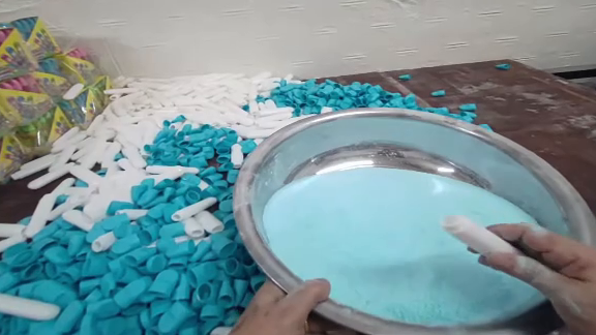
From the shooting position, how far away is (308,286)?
30.1 cm

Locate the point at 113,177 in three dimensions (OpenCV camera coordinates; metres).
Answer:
(-0.324, 0.023, 0.576)

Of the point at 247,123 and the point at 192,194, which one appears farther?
the point at 247,123

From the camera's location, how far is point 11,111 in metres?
0.578

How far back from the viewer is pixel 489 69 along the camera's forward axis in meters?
0.951

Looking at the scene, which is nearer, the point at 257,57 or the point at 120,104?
the point at 120,104

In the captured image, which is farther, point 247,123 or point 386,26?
point 386,26

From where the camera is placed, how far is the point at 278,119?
0.706 m

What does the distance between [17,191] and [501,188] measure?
81.4cm

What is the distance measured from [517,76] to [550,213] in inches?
28.65

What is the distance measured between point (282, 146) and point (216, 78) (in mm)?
542

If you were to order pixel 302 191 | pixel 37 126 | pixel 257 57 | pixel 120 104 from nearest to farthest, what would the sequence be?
1. pixel 302 191
2. pixel 37 126
3. pixel 120 104
4. pixel 257 57

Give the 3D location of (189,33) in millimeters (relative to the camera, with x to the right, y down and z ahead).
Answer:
(-293, -472, 777)

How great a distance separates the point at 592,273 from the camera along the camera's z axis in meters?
0.250

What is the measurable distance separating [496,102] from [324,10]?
0.537 meters

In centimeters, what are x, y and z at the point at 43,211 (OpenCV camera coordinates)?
(-40.9, 9.2, 53.8)

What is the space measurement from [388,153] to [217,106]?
0.464m

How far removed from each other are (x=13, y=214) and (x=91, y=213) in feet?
0.742

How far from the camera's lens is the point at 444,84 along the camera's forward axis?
2.870 ft

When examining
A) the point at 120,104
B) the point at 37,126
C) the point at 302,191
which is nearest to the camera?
the point at 302,191

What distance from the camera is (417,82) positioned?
0.898 meters

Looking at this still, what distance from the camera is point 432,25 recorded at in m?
0.862

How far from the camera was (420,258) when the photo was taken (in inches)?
16.21
